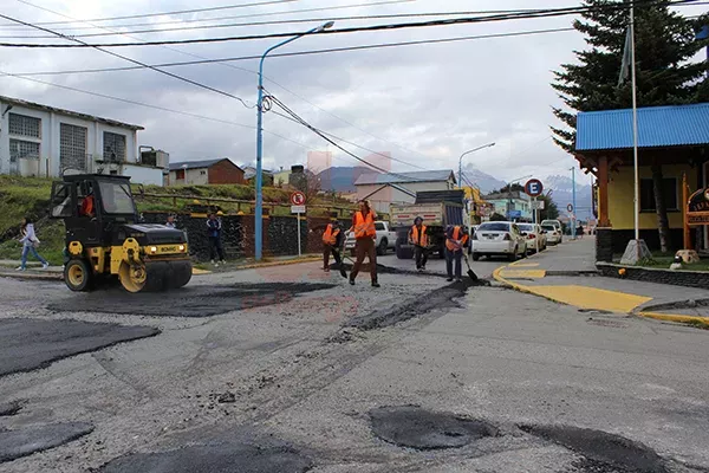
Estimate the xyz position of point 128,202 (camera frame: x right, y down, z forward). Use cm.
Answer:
(-500, -74, 1245)

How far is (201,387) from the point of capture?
209 inches

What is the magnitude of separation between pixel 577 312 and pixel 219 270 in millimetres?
11881

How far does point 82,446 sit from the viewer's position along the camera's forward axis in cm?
400

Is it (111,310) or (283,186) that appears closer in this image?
(111,310)

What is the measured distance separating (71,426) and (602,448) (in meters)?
3.96

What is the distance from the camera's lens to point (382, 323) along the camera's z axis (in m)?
8.37

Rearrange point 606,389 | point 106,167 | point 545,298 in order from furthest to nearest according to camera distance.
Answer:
point 106,167 > point 545,298 > point 606,389

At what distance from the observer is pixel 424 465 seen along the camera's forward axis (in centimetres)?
369

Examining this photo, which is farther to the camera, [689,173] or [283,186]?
[283,186]

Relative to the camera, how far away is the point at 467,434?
165 inches

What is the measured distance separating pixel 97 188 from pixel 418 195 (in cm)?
2139

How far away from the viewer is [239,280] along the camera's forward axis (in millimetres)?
14836

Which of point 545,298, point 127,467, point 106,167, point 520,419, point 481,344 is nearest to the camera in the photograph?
point 127,467

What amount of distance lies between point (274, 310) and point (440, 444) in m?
5.77

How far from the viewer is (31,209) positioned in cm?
2262

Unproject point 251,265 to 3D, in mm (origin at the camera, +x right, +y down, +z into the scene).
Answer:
(-3666, 1026, 20000)

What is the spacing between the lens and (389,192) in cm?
6900

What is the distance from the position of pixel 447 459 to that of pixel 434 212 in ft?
64.9

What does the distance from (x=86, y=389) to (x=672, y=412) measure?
17.2ft

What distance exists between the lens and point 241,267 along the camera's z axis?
1930 cm

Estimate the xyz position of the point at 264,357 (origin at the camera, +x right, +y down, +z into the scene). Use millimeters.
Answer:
(-1022, 1370, 6379)

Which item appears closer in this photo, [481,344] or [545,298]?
[481,344]
